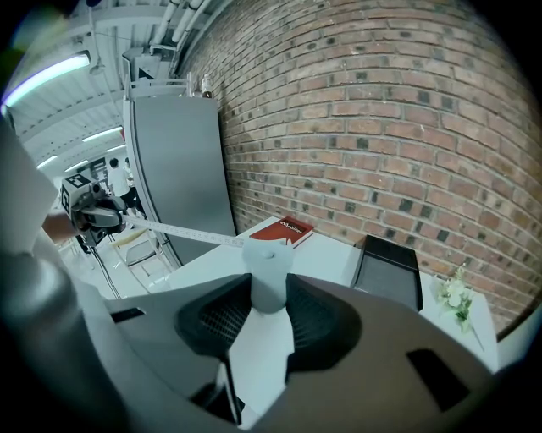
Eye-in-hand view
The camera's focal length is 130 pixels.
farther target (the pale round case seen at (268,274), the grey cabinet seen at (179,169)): the grey cabinet
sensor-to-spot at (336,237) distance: 21 inches
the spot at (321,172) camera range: 19 inches
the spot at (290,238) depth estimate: 20 inches
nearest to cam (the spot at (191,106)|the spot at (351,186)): the spot at (351,186)
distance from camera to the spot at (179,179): 25 inches
